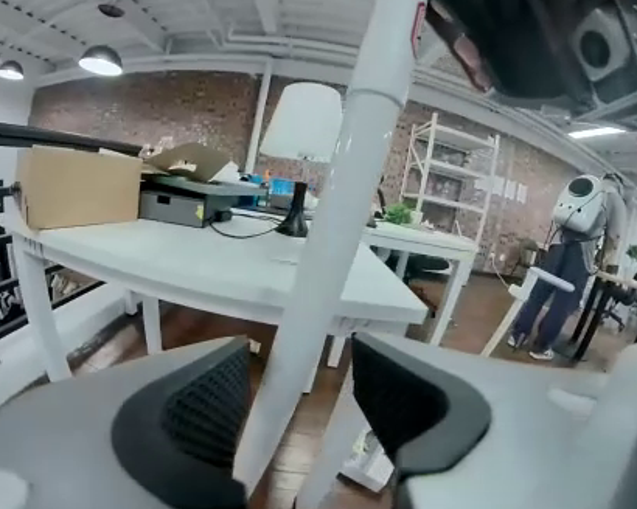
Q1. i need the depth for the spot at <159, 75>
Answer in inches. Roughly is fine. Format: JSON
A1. {"estimate_in": 98}

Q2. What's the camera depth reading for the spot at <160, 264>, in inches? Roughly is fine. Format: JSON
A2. {"estimate_in": 11}

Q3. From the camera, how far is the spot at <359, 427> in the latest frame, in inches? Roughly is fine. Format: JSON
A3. {"estimate_in": 16}

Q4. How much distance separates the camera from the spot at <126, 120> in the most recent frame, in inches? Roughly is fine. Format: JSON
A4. {"estimate_in": 104}

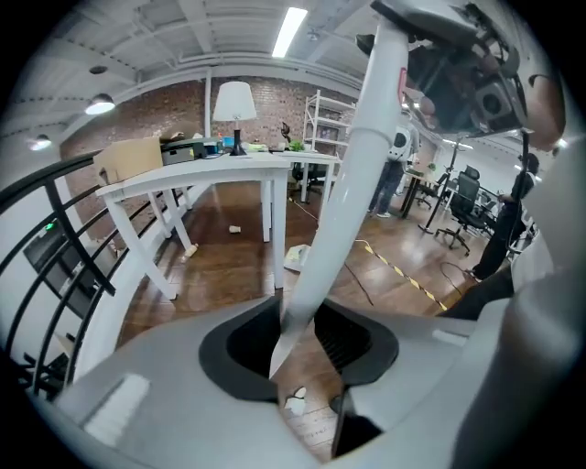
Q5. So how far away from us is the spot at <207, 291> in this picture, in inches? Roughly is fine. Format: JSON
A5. {"estimate_in": 31}

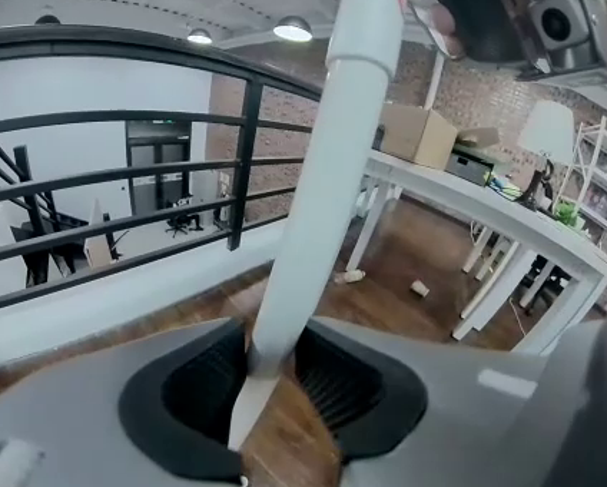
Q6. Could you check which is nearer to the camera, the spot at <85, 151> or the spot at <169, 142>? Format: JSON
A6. {"estimate": "spot at <85, 151>"}

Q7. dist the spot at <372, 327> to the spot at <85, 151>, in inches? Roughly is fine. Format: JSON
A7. {"estimate_in": 226}

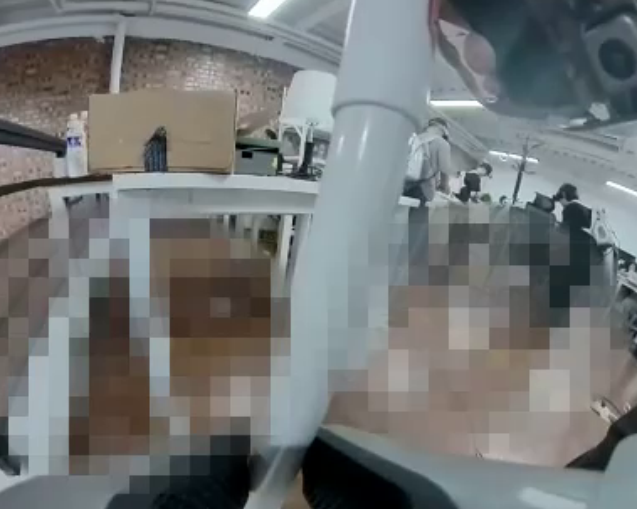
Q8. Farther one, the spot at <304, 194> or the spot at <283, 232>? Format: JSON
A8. {"estimate": "spot at <283, 232>"}

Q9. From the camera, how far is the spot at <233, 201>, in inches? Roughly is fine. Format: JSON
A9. {"estimate_in": 18}

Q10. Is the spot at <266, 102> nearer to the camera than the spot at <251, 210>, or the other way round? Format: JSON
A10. {"estimate": "spot at <251, 210>"}

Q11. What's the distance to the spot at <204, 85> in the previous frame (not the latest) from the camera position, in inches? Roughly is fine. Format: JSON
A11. {"estimate_in": 176}

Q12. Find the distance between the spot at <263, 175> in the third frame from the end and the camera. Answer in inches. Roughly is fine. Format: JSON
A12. {"estimate_in": 19}

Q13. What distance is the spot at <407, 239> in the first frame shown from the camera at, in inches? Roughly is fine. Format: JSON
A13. {"estimate_in": 39}

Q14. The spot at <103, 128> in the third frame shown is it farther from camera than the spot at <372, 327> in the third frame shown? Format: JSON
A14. {"estimate": true}

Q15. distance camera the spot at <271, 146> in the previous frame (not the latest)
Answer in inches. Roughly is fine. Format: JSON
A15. {"estimate_in": 173}

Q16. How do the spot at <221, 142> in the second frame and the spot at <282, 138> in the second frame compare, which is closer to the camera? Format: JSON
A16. {"estimate": "spot at <221, 142> in the second frame"}

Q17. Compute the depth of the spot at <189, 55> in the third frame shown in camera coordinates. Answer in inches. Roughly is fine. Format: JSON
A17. {"estimate_in": 17}

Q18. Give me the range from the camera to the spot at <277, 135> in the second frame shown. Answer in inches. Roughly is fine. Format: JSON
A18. {"estimate_in": 110}

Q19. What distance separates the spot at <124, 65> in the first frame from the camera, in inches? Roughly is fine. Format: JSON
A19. {"estimate_in": 92}

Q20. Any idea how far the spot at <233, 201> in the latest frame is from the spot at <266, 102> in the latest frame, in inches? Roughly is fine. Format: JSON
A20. {"estimate_in": 138}

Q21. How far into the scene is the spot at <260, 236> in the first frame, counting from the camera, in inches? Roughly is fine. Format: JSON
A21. {"estimate_in": 20}

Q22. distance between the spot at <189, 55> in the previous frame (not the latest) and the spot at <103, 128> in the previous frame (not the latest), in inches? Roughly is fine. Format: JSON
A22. {"estimate_in": 200}

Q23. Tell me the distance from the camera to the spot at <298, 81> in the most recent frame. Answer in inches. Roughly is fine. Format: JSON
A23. {"estimate_in": 31}

